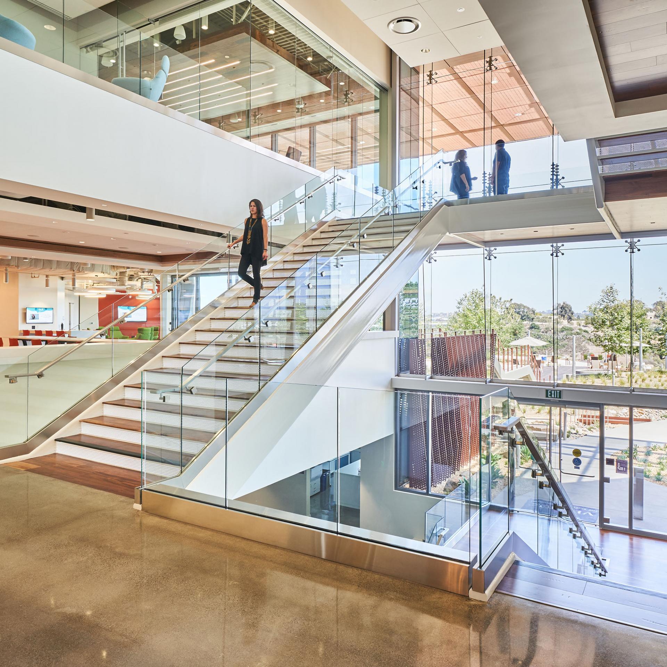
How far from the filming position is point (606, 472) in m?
11.2

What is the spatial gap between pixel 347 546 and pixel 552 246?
34.0 ft

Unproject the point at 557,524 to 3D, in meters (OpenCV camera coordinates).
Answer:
(2.80, 2.38, 6.71)

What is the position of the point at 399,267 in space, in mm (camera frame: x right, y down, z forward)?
(1111, -1105, 9039)

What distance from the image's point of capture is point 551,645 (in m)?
2.49

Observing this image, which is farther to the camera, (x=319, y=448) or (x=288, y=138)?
(x=288, y=138)

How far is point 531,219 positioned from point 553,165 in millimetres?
2605

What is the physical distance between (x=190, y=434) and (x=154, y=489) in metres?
0.54

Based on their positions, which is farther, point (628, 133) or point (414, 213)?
point (414, 213)

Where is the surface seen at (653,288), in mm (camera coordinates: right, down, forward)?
(6579, -916, 11055)

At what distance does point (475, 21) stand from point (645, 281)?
28.5 ft

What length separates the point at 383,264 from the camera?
8.52 m

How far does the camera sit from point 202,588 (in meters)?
3.07

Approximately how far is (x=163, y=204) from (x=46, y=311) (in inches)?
575

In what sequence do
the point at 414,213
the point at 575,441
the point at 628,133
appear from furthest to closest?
the point at 575,441 → the point at 414,213 → the point at 628,133

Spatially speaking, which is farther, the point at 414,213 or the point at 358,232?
the point at 414,213

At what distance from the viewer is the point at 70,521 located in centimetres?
409

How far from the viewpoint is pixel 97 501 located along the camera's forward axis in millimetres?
4598

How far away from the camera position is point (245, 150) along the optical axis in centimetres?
970

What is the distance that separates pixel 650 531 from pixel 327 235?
863 centimetres

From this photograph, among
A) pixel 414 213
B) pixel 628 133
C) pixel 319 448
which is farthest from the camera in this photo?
pixel 414 213

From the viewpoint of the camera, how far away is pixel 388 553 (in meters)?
3.25

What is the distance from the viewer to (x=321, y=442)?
3.31 m
